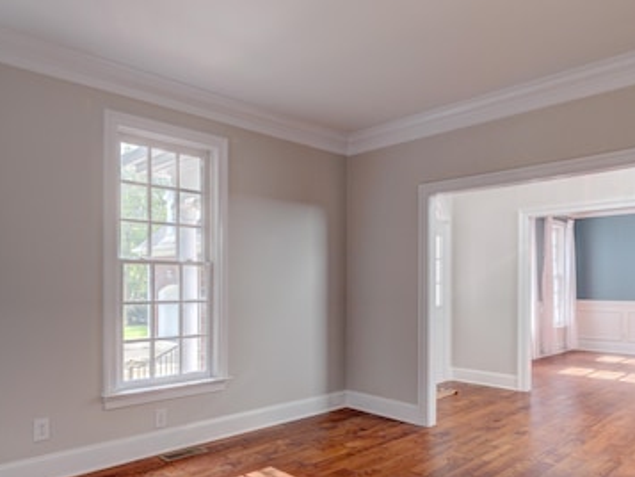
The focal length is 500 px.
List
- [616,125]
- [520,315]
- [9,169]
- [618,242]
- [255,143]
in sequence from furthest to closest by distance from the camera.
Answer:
1. [618,242]
2. [520,315]
3. [255,143]
4. [616,125]
5. [9,169]

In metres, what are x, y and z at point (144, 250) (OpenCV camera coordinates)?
(-1.31, 0.09, 3.68)

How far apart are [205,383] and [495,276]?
4.18 meters

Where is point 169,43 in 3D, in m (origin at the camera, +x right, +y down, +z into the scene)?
(-0.94, -1.20, 3.20)

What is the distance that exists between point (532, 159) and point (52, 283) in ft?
11.7

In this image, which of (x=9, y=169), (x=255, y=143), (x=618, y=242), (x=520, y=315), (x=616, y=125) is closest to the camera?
(x=9, y=169)

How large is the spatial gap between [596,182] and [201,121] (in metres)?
4.77

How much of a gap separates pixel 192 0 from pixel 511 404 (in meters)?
4.87

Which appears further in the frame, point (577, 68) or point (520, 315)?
point (520, 315)

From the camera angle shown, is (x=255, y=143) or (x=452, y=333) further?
(x=452, y=333)

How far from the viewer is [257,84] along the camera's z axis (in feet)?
12.8

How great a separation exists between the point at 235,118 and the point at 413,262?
2.04 meters

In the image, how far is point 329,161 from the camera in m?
5.15

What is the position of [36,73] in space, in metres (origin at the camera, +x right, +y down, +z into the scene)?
(-1.78, -1.03, 3.14)

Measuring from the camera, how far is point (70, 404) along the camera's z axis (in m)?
3.08

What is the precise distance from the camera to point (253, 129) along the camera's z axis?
4435 mm

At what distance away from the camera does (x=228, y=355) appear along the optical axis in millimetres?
4072

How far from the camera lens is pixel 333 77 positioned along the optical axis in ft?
12.5

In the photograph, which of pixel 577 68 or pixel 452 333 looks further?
pixel 452 333

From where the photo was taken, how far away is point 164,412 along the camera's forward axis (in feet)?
11.7

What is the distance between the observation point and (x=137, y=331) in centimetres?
357

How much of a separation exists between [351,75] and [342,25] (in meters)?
0.72

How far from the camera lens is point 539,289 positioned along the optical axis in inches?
369
